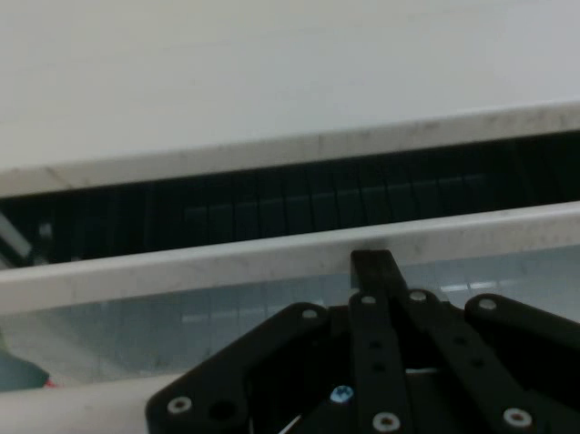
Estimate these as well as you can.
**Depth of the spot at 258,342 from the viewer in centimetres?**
12.9 cm

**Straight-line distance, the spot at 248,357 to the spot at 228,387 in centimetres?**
1.2 cm

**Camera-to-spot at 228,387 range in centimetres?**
11.3 cm

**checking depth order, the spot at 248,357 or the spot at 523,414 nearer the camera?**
the spot at 523,414

